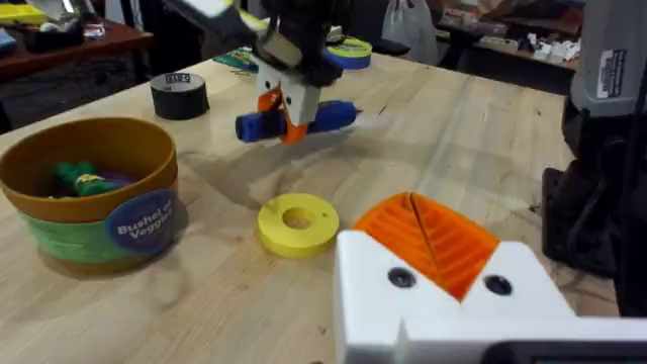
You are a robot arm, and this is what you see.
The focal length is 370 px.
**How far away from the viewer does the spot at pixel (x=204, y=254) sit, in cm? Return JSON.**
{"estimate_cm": 36.7}

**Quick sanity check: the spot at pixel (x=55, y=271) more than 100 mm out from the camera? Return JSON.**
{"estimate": true}

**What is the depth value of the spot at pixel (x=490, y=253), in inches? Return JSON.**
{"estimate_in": 4.9}

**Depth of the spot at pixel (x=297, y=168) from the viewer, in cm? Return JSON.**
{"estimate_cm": 50.7}

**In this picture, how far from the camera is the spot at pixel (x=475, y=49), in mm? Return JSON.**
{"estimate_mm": 1957}

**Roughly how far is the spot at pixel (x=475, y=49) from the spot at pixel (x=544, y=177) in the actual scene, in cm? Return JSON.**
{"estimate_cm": 168.9}

